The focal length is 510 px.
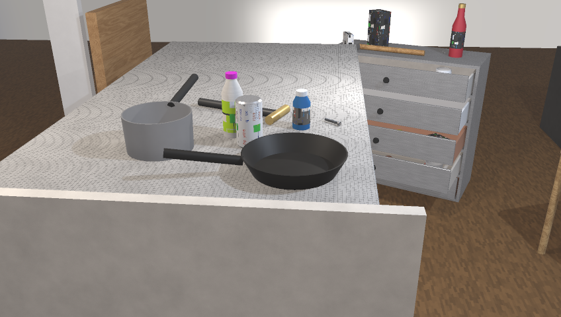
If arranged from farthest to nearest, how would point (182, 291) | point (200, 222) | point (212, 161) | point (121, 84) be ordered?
point (121, 84)
point (212, 161)
point (182, 291)
point (200, 222)

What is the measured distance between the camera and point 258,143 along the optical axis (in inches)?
48.02

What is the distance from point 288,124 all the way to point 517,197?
156.0 cm

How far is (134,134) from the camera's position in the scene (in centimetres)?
119.4

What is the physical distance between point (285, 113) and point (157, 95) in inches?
18.55

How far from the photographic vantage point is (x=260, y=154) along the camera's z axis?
47.90 inches

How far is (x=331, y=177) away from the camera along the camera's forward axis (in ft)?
3.60

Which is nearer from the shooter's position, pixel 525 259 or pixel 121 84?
pixel 121 84

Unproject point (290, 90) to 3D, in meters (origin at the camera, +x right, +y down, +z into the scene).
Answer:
(0.034, -0.228, 1.726)

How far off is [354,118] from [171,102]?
1.701 feet

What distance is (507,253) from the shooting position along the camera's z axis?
2.06 m

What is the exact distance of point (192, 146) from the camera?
1.28 meters

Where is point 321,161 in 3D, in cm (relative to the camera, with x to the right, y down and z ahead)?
(9.7, 0.7, 120.0)

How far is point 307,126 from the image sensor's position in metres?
1.39

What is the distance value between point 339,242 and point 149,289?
25.9cm

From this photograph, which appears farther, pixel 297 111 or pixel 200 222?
pixel 297 111

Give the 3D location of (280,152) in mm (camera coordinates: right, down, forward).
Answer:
(1, -15, 1246)

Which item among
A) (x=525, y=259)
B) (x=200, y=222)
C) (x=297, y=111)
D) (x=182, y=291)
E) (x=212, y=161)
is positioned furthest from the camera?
(x=525, y=259)

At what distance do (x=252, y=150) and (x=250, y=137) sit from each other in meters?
0.07

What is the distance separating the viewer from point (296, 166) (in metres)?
1.18

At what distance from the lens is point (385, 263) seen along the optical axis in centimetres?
61.9

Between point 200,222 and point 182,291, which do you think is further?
point 182,291

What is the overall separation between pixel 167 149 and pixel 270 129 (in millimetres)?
381
